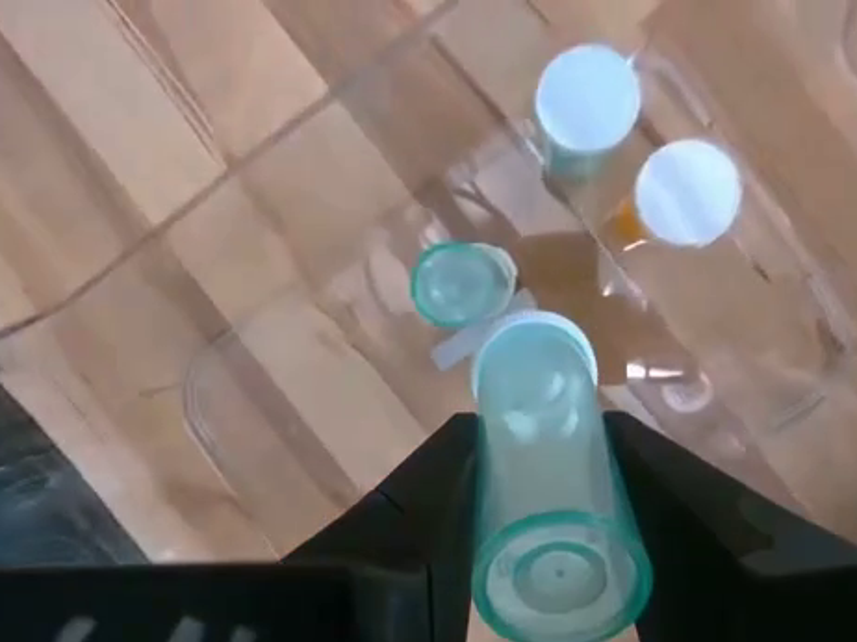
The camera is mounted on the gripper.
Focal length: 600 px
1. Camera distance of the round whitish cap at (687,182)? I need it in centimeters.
14.8 centimeters.
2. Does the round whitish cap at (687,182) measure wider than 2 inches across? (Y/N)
N.
